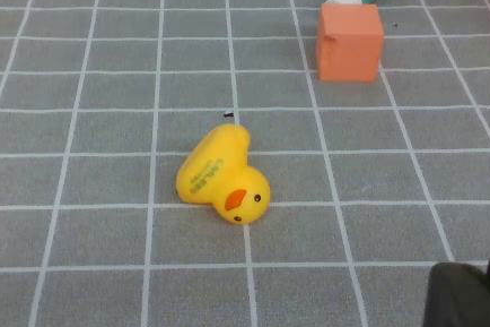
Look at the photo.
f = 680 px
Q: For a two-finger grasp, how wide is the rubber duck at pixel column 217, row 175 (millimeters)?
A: approximately 41 mm
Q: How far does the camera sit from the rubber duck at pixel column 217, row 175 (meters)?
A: approximately 0.310 m
